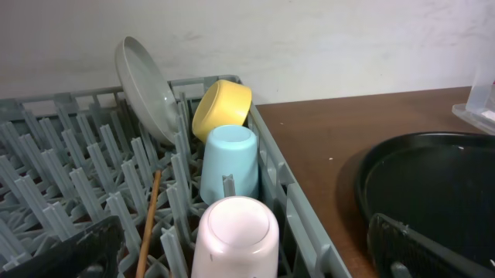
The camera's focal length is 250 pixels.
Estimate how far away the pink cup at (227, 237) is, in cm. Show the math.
True span ≈ 5.7 cm
Edges: (197, 237), (278, 237)
Span in pixels = 278 - 197 = 81 px
Distance = focal length × true span / span in pixels = 250 × 5.7 / 81 = 17.6 cm
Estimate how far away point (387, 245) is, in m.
0.083
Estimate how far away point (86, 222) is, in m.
0.318
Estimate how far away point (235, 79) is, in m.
0.494
